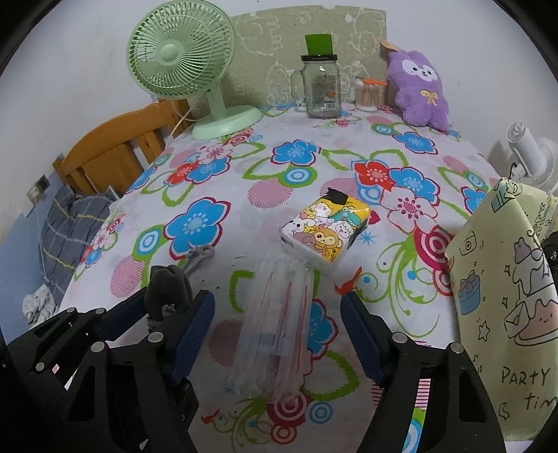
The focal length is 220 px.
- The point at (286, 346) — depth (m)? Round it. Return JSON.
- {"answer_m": 0.12}
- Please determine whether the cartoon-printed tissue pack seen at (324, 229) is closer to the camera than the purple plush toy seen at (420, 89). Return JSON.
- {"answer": true}
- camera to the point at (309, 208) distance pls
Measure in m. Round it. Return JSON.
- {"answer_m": 0.18}
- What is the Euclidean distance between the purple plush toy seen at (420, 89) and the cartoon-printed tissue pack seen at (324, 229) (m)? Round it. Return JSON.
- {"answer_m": 0.41}
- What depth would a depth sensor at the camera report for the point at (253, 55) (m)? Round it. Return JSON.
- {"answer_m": 0.39}
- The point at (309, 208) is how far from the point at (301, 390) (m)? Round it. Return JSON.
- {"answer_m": 0.14}
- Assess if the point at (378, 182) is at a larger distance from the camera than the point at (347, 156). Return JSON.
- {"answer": false}
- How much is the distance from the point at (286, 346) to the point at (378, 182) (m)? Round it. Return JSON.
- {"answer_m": 0.21}
